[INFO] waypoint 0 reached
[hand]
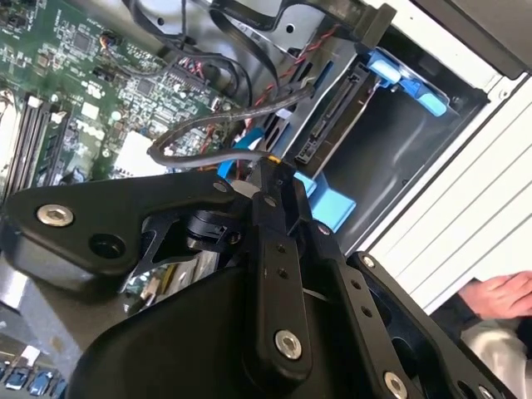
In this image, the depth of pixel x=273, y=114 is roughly 24.0 centimetres.
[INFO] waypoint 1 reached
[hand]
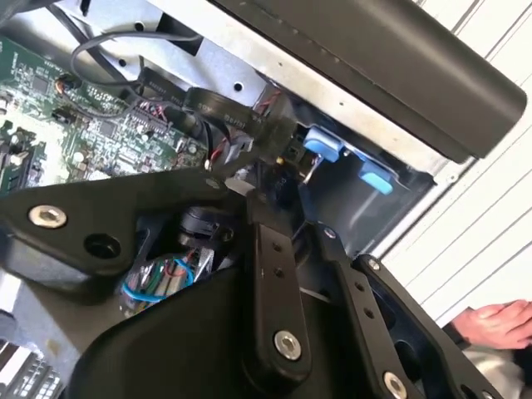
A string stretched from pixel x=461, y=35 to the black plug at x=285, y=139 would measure 25.1 centimetres.
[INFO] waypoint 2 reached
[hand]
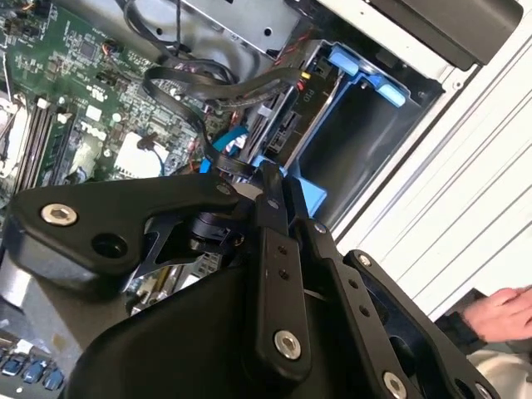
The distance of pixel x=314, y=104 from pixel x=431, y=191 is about 24.7 centimetres.
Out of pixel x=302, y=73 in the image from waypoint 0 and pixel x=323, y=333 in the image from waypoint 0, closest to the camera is pixel x=323, y=333 in the image from waypoint 0.
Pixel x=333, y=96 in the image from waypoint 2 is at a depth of 19.5 centimetres.
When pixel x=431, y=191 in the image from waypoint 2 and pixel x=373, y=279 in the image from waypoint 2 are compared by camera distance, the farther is pixel x=431, y=191 in the image from waypoint 2.
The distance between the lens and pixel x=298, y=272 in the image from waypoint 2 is 9.0 centimetres.
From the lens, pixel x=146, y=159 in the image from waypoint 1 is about 29.9 centimetres away.
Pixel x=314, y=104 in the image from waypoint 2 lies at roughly 19.0 centimetres from the camera.
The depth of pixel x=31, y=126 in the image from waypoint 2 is 32.5 centimetres.
